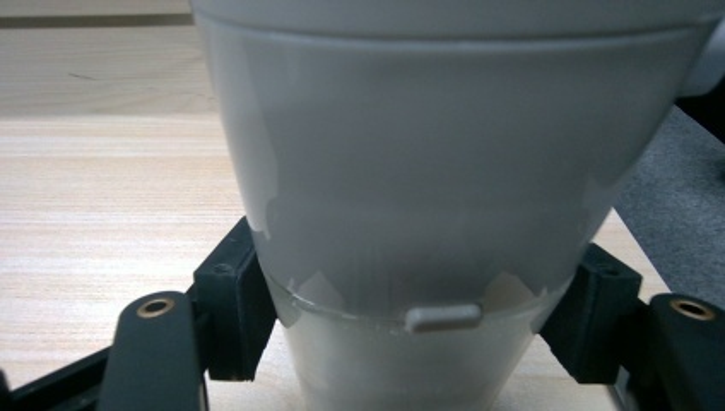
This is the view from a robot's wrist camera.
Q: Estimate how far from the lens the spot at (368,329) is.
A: 2.5 inches.
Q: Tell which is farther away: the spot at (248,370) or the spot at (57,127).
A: The spot at (57,127).
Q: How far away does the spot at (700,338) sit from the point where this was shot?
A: 2.3 inches.
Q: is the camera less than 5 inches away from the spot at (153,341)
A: Yes.
